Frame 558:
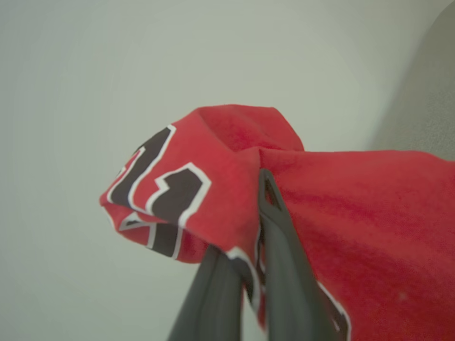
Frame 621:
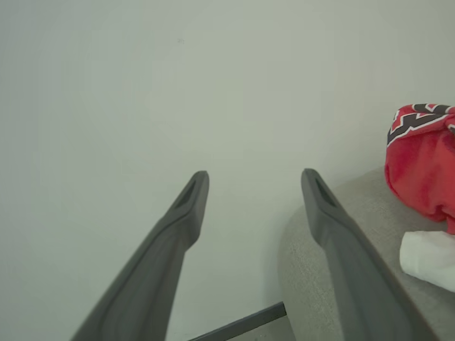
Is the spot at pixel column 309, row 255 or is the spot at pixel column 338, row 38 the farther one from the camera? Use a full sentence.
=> Of the spot at pixel column 309, row 255 and the spot at pixel column 338, row 38, the more distant from the viewpoint is the spot at pixel column 338, row 38.
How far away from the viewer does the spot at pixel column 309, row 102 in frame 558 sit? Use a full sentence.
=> The camera is separated from the spot at pixel column 309, row 102 in frame 558 by 44 cm.
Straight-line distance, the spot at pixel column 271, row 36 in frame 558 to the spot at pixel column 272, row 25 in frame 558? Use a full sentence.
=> The spot at pixel column 272, row 25 in frame 558 lies at a distance from the spot at pixel column 271, row 36 in frame 558 of about 2 cm.
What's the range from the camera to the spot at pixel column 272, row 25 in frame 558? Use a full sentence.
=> The z-distance from the camera to the spot at pixel column 272, row 25 in frame 558 is 42 cm.
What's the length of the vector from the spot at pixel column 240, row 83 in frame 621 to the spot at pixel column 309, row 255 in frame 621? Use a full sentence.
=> The distance separating the spot at pixel column 240, row 83 in frame 621 and the spot at pixel column 309, row 255 in frame 621 is roughly 23 cm.
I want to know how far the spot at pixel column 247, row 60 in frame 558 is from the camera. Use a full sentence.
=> The spot at pixel column 247, row 60 in frame 558 appears at a camera distance of 42 cm.
